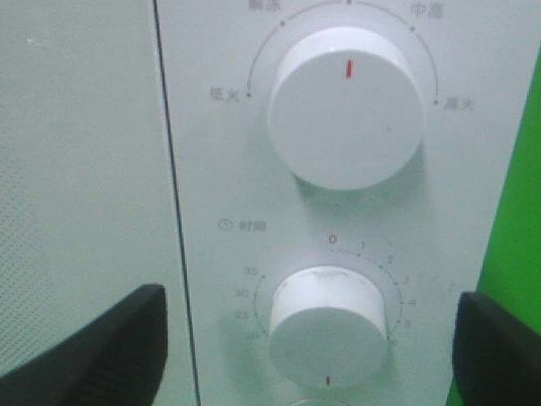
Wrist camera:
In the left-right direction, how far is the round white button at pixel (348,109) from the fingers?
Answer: Right: 0.3 inches
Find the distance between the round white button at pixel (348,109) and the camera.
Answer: Approx. 4.5 inches
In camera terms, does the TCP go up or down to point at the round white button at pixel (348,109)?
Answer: Up
